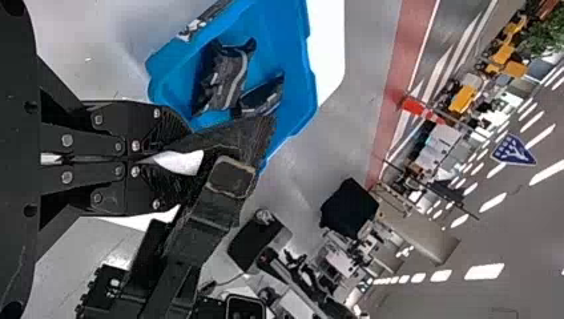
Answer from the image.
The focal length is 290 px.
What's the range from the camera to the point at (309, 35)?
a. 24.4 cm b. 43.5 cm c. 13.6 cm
b

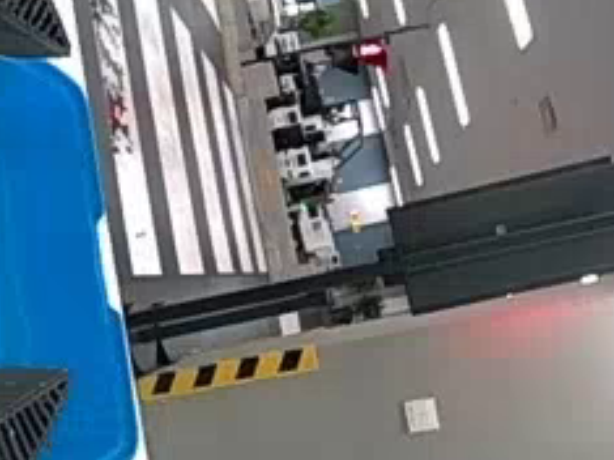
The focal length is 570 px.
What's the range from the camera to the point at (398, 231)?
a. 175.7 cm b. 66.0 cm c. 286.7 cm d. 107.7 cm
a

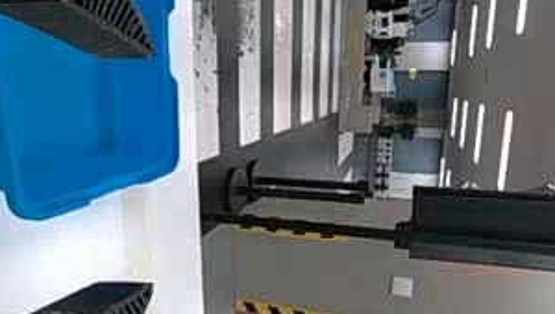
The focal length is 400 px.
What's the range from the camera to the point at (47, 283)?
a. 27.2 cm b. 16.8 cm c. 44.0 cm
c

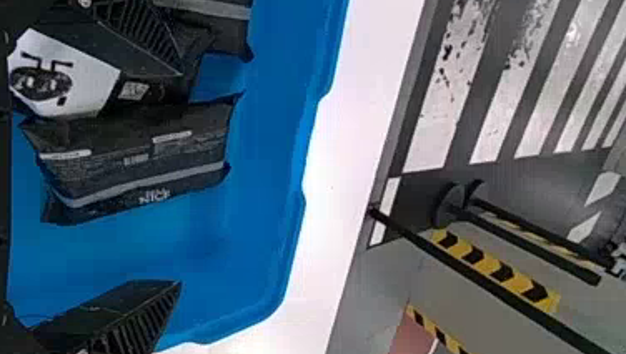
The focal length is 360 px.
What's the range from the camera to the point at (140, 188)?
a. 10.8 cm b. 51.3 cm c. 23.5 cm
c

